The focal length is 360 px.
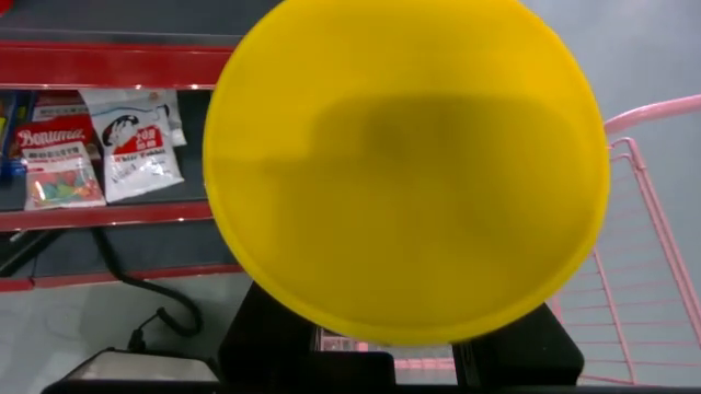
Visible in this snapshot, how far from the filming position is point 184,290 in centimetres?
111.2

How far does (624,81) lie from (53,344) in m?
2.395

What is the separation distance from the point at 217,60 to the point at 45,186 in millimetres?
543

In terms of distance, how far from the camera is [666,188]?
58.79 inches

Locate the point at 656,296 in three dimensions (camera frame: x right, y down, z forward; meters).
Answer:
(1.063, 0.331, 1.252)

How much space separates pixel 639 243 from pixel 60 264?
6.220 feet

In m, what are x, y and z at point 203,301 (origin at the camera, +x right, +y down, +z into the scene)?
(-0.452, 0.314, 1.116)

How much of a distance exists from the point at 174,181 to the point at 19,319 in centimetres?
80.3

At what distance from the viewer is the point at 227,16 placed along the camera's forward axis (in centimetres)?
33.6

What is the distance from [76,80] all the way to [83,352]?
1056 mm

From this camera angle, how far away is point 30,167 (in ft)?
2.134

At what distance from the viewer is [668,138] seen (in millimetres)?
1518

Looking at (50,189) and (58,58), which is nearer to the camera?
(58,58)

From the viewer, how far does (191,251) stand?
1.057 metres

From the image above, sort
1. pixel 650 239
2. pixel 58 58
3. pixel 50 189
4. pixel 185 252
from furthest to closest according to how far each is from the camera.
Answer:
1. pixel 650 239
2. pixel 185 252
3. pixel 50 189
4. pixel 58 58

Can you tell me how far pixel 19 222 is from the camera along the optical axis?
659 mm

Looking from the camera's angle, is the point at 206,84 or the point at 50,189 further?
the point at 50,189

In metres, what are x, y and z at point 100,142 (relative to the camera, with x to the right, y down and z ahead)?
(-0.479, -0.111, 0.691)

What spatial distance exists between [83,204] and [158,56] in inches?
19.09

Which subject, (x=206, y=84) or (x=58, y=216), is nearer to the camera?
(x=206, y=84)

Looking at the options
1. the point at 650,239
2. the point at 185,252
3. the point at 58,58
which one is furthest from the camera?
the point at 650,239

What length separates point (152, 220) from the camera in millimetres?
716

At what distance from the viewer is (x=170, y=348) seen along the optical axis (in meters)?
1.080
